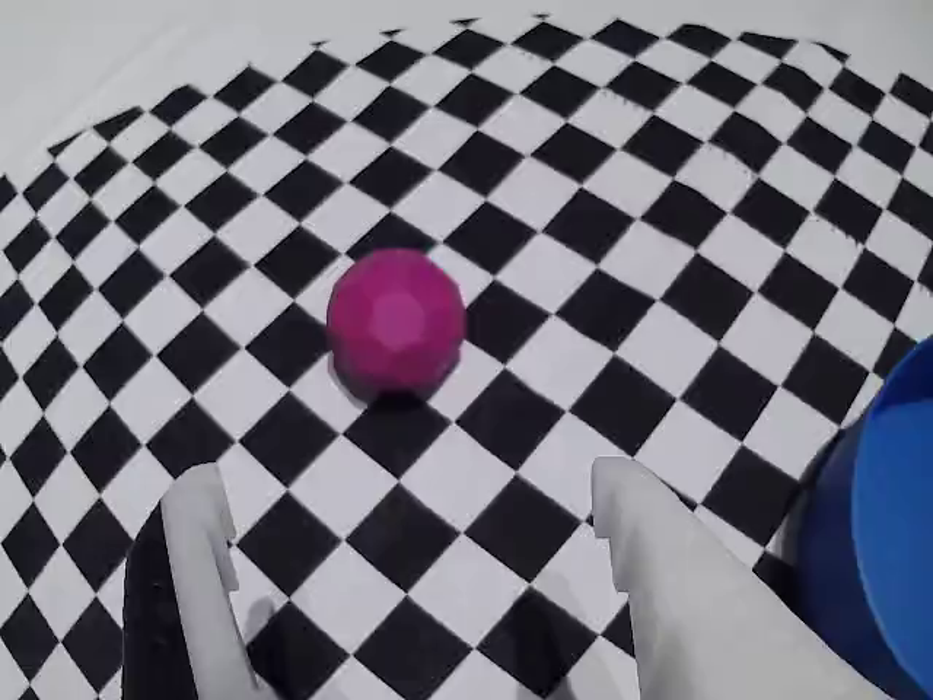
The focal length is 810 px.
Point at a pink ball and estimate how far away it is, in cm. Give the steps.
Pixel: (395, 320)
Opposite edges: (390, 248), (401, 393)
Apparent size = sqrt((401 - 390)^2 + (393 - 248)^2) = 145 px
Physical size ≈ 3.5 cm
Distance = focal length * physical size / apparent size = 810 * 3.5 / 145 = 19.6 cm
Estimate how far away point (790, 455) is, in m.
0.192
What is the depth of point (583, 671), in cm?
16.6
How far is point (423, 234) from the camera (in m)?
0.229
